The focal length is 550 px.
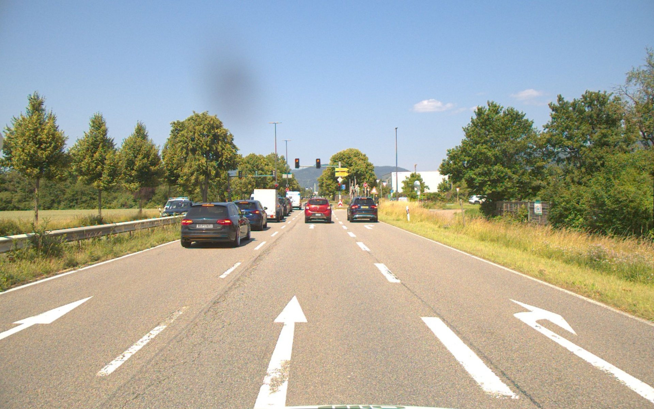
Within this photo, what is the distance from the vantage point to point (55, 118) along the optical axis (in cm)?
4227

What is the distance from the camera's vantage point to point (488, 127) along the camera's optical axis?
43688 millimetres

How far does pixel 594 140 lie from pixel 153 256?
132ft

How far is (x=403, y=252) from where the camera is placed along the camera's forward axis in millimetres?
16166

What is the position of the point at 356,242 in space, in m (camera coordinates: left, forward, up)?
(-0.84, 19.40, -1.39)

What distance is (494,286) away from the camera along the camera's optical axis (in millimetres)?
9862

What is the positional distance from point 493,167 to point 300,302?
37.2m

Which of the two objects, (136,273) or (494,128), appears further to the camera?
(494,128)

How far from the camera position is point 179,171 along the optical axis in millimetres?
77464

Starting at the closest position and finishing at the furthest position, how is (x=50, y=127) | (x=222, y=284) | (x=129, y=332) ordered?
(x=129, y=332)
(x=222, y=284)
(x=50, y=127)

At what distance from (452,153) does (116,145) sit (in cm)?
3326

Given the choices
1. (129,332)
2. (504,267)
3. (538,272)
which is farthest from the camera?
(504,267)

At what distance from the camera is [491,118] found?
4386 centimetres

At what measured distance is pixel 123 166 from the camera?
5306 centimetres

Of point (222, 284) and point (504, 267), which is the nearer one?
point (222, 284)

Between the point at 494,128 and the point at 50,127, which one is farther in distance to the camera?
the point at 494,128

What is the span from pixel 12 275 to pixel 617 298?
10.2 metres

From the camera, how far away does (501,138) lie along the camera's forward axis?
1683 inches

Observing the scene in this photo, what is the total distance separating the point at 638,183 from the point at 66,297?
2415cm

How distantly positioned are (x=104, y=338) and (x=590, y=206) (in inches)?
1108

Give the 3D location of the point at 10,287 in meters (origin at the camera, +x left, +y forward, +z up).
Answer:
(5.56, 9.50, -1.42)

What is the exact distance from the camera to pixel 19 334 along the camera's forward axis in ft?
20.9

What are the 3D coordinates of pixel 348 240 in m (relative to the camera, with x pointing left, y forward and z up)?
(-0.60, 20.41, -1.39)
